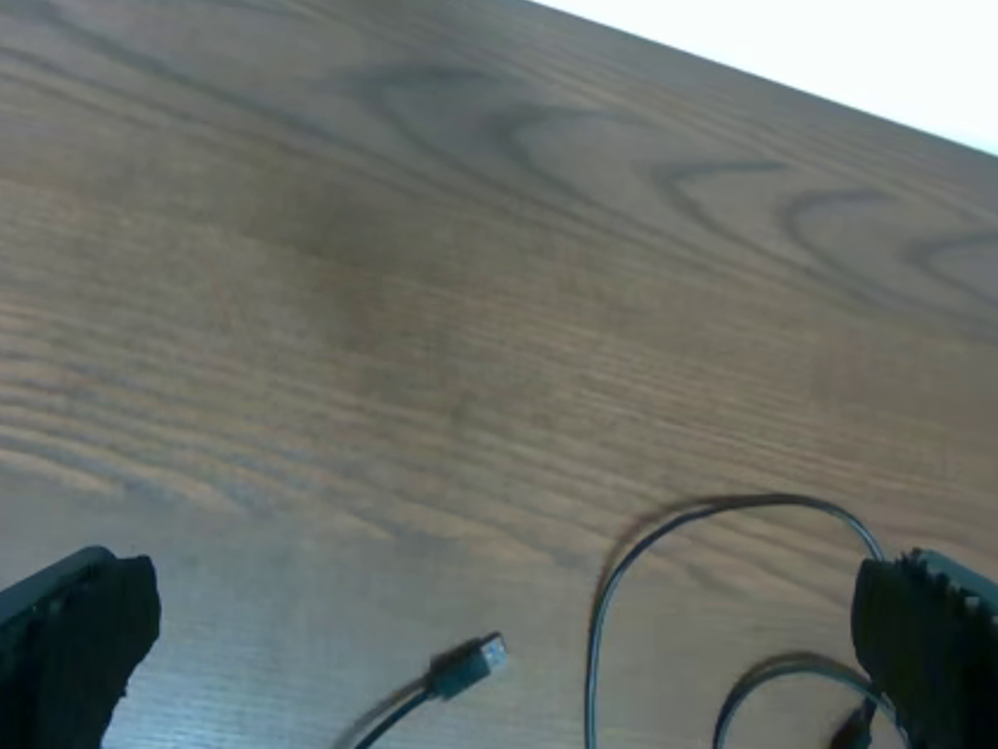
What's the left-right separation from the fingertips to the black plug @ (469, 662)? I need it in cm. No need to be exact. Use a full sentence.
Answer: The lateral move that lines the hand up with the black plug @ (469, 662) is 2 cm left.
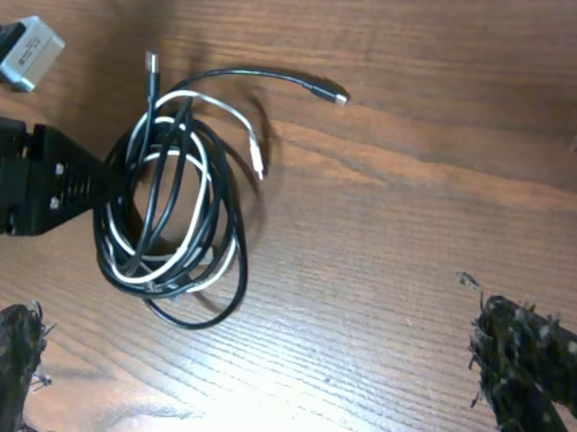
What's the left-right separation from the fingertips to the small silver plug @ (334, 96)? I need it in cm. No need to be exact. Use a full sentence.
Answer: The lateral move that lines the hand up with the small silver plug @ (334, 96) is 6 cm right.
